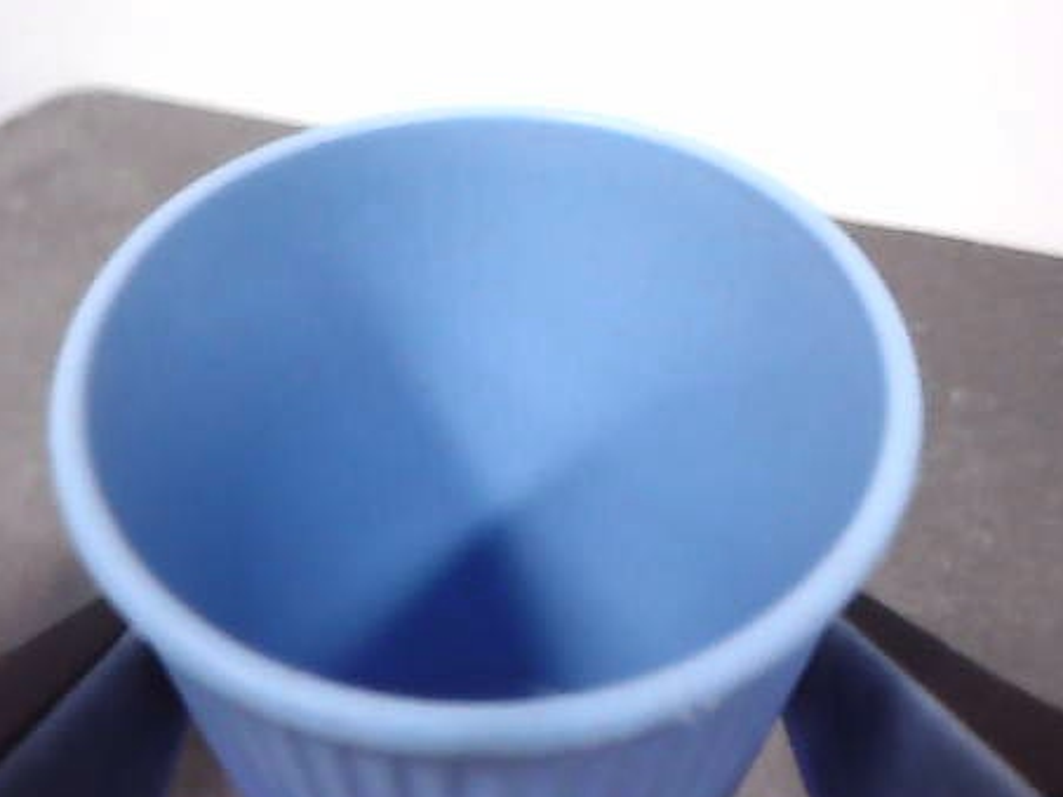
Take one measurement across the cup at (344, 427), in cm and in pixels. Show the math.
Physical size ≈ 6.7 cm
Edges: (98, 275), (784, 699)
Apparent size = √((784 − 98)² + (699 − 275)²) = 806 px
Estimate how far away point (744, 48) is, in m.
0.741
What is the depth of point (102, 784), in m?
0.100
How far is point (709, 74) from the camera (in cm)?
76.1
